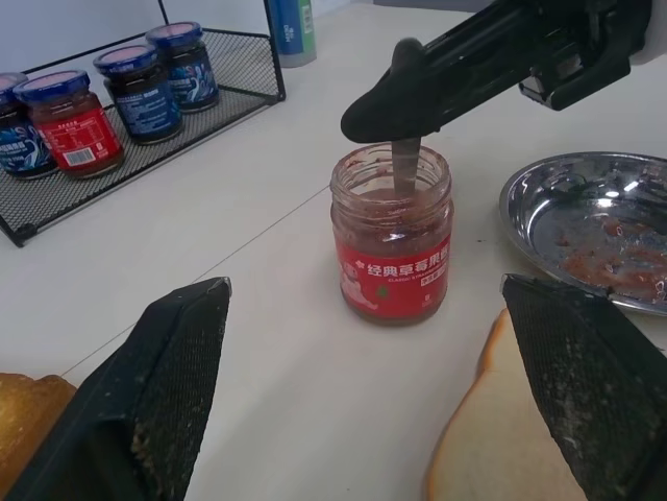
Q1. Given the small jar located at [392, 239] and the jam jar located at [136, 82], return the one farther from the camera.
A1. the jam jar

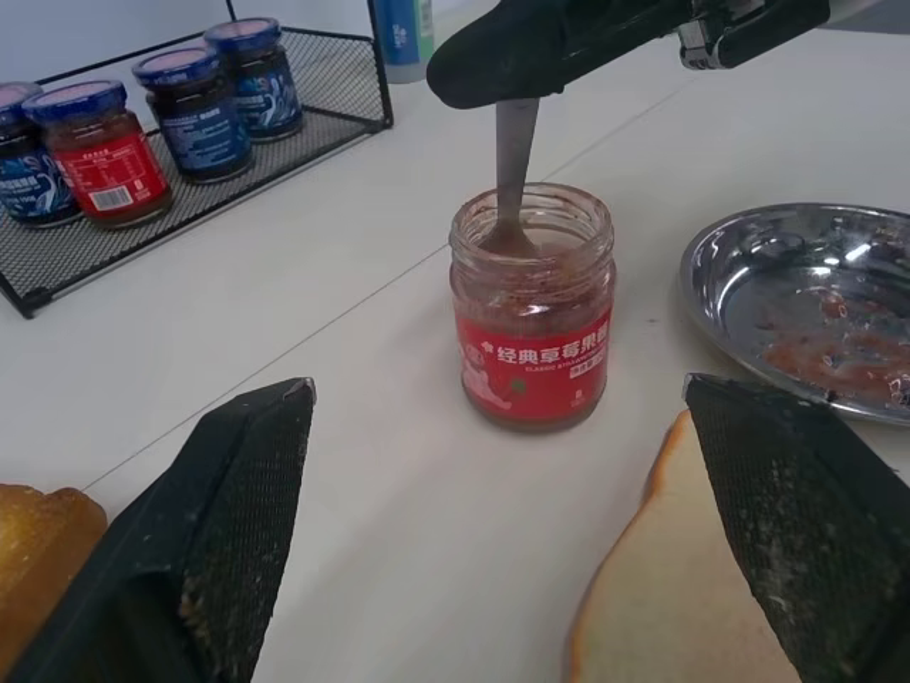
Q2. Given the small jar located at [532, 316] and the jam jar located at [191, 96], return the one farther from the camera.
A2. the jam jar

